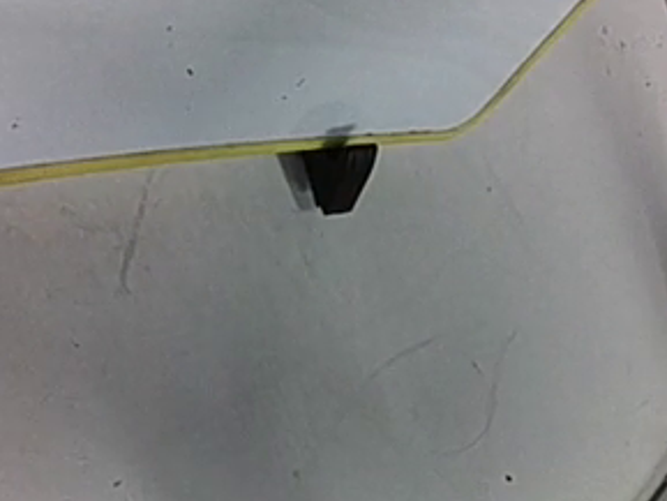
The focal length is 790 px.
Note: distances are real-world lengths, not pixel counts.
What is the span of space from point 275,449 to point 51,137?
13.5 cm

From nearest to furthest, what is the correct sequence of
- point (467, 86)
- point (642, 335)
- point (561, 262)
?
point (467, 86) < point (561, 262) < point (642, 335)

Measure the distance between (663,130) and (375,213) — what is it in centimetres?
34.6

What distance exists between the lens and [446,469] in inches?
13.01

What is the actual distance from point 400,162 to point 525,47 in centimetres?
7.7

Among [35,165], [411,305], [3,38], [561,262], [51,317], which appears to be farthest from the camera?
[561,262]

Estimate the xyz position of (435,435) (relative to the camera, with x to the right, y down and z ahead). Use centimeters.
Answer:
(4.3, 8.0, 33.1)

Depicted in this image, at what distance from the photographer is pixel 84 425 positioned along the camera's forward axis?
227mm

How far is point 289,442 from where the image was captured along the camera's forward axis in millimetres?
278

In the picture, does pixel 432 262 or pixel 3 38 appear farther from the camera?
pixel 432 262

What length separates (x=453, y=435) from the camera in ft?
1.108

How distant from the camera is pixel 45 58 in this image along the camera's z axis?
0.580ft

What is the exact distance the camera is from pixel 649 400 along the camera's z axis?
47.2cm

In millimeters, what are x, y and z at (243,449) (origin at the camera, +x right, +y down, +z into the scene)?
(-32, 68, 264)

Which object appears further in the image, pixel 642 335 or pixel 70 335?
pixel 642 335

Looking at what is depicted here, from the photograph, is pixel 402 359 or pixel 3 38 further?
pixel 402 359

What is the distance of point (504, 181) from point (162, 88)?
23.4 cm

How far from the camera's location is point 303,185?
30.7cm

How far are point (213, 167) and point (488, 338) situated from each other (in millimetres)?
163

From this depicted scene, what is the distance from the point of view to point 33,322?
22.3 cm

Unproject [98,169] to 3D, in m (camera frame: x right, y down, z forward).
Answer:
(-0.070, -0.024, 0.225)

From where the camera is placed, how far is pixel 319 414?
29.0 cm
